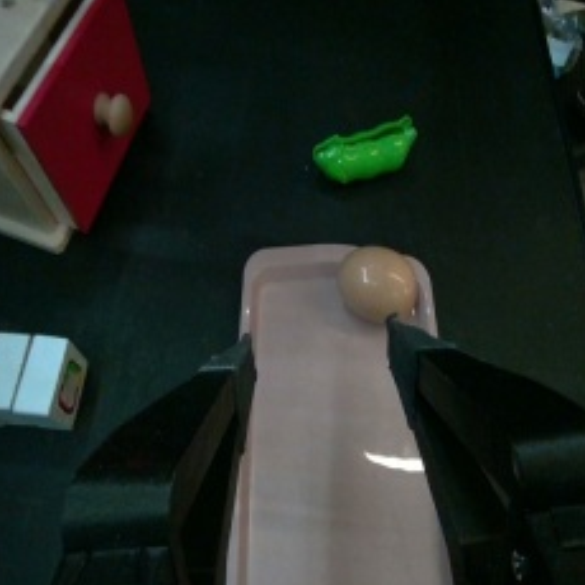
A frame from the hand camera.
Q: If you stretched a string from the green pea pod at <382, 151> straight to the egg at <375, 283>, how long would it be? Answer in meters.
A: approximately 0.109 m
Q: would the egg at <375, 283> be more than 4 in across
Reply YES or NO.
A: NO
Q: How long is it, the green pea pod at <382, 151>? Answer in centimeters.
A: approximately 8.6 cm
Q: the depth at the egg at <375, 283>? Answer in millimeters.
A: approximately 287 mm
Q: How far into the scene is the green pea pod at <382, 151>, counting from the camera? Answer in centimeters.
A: approximately 35.0 cm
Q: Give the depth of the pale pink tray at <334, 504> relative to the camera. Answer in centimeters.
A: approximately 26.4 cm
